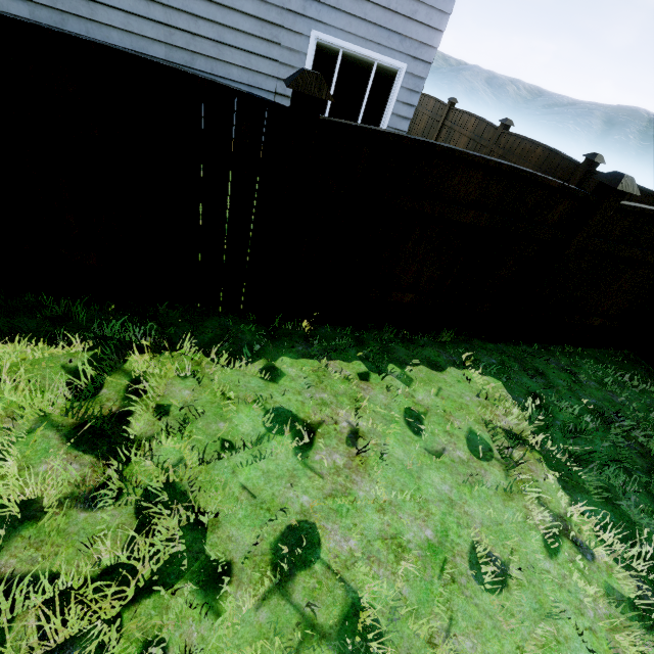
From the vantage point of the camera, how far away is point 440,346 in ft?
13.6

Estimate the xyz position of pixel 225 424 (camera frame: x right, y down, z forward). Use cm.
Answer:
(-80, 77, 257)

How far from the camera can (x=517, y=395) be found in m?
3.83

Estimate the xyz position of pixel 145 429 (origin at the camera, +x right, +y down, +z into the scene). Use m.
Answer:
(-1.33, 0.76, 2.40)

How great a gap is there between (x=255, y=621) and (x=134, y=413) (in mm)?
1590

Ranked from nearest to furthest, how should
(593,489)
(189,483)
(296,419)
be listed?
(189,483) < (296,419) < (593,489)

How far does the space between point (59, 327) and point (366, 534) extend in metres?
3.04

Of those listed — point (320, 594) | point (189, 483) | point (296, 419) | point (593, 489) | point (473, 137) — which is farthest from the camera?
point (473, 137)

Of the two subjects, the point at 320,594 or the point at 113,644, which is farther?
the point at 320,594

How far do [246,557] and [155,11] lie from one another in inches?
314

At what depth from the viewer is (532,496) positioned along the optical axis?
2.80m

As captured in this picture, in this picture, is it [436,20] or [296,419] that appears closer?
[296,419]

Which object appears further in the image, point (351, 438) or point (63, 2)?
point (63, 2)

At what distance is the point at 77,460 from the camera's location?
2141mm

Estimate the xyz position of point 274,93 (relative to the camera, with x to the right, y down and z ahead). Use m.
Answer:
(-1.06, -4.69, 6.57)

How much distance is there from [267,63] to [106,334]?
6121 mm

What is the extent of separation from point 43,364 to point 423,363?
356 centimetres

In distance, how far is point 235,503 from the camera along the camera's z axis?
220 cm

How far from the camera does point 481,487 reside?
2.79m

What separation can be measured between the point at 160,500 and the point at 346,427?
4.87ft

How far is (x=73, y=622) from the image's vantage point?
1.58 meters

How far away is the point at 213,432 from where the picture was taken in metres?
2.52

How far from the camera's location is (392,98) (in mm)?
6961
